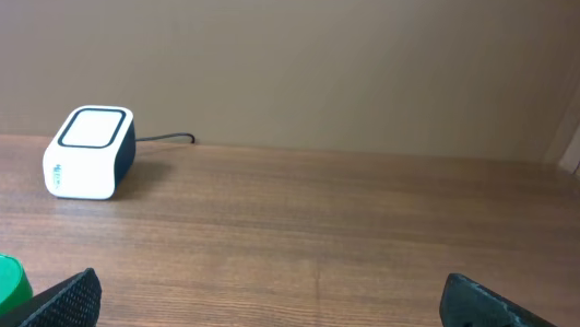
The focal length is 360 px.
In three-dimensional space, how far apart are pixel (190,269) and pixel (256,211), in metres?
Straight line: 0.124 m.
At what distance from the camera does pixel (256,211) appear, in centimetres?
The camera is 45.4 cm from pixel (256,211).
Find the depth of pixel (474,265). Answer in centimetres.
The depth is 39.8 cm.
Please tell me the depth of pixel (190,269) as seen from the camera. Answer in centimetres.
About 35.3 cm from the camera.
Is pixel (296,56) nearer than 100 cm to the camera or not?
yes
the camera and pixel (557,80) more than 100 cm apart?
no
